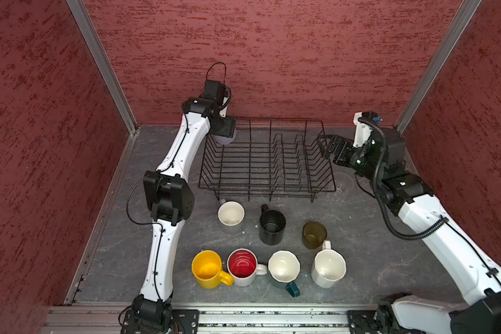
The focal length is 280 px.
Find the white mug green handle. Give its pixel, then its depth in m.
(284, 266), 0.825 m
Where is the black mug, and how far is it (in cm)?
(272, 222), 91.3 cm
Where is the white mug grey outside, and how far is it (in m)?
(229, 212), 0.909 m
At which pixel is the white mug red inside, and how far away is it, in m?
(243, 265), 0.856 m
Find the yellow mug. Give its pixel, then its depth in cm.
(207, 265), 84.0 cm
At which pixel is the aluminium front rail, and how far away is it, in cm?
(218, 322), 76.5 cm
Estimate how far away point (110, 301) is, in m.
0.796
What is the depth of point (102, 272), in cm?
84.3
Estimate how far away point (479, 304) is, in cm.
40.8
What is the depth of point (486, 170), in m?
0.811
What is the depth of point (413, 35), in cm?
95.2
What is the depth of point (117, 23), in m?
0.918
